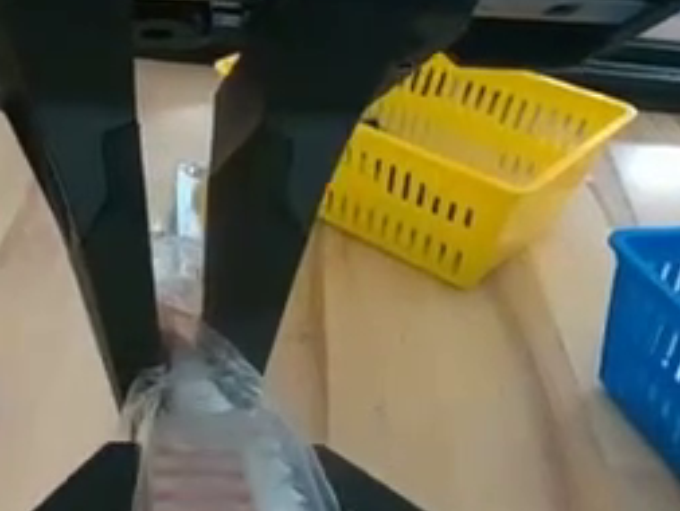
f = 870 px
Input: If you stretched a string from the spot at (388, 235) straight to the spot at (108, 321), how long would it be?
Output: ~261mm.
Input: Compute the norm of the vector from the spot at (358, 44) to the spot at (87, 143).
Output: ~45mm.
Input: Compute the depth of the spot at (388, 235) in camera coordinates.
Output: ~388mm.
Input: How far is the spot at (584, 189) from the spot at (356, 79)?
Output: ~355mm.
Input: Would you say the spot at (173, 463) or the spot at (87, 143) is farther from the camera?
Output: The spot at (87, 143).
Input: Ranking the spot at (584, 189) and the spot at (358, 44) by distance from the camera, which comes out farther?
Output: The spot at (584, 189).
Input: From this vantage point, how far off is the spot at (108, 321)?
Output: ~133mm.
